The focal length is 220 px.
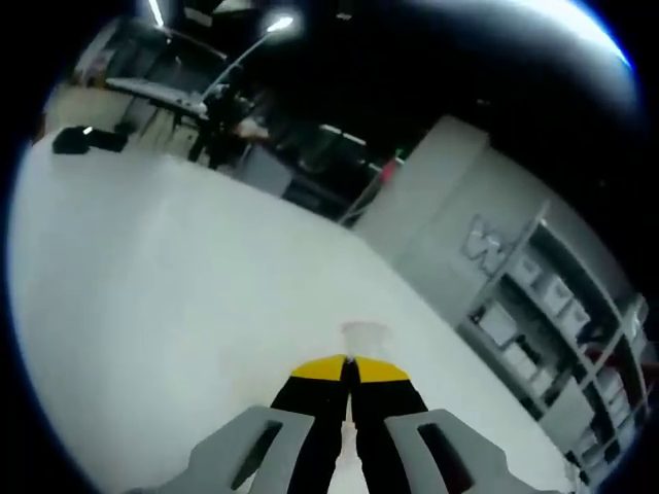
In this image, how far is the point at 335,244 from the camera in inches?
25.79

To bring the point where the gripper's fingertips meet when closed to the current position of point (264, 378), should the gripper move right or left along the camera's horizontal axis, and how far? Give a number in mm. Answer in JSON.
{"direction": "left", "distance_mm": 78}

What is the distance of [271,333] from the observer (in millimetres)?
206

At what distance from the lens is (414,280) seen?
7.846 feet

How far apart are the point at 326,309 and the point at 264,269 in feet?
0.36

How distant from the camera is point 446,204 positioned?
2346 mm

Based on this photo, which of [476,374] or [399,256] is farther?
[399,256]

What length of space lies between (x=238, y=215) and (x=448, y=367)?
556mm

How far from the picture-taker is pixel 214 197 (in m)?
0.36

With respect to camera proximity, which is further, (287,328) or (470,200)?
(470,200)

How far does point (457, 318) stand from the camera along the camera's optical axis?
2132mm

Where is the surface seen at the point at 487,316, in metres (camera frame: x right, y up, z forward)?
(1.362, -0.572, 1.674)

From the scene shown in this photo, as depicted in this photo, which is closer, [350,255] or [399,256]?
[350,255]

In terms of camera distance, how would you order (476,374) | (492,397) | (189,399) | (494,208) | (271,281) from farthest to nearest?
(494,208), (476,374), (492,397), (271,281), (189,399)

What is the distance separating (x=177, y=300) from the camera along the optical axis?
0.15 metres

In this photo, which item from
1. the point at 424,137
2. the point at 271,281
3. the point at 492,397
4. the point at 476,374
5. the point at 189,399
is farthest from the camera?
the point at 424,137

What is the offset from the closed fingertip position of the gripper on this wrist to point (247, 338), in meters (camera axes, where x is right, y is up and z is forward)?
(-0.100, -0.021, 0.051)

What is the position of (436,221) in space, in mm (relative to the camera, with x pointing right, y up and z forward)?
(1098, 402, 2391)

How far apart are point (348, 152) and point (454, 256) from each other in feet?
7.22

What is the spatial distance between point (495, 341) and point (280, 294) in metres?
2.17

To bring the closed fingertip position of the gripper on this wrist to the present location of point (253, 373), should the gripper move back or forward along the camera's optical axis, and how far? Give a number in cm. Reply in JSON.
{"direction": "forward", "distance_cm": 2.4}

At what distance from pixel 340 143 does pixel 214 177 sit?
3165 mm

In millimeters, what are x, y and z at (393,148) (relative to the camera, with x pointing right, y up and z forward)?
(733, 1546, 2818)

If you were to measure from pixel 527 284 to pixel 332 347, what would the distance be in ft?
6.83

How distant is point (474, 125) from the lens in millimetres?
2070

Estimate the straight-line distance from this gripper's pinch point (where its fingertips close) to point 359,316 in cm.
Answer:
24.6

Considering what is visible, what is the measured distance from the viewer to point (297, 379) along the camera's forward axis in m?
0.08
